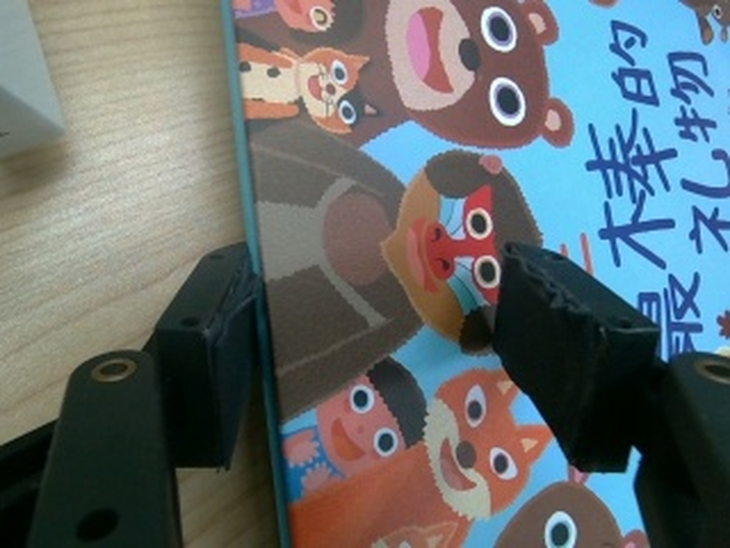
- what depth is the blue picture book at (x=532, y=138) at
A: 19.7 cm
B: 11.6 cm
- B
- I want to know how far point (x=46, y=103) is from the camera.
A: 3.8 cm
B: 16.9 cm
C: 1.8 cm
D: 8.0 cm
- D
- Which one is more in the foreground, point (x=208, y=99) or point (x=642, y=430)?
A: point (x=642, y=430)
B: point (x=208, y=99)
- A
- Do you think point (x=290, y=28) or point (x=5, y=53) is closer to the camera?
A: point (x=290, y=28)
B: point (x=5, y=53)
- B
